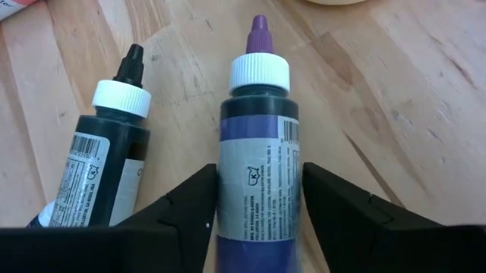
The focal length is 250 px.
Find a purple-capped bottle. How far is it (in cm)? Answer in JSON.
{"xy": [257, 167], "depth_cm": 9.1}
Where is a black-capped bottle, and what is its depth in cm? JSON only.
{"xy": [106, 148], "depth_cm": 11.3}
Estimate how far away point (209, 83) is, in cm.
14.0
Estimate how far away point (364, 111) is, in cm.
11.5
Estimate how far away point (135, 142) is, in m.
0.123
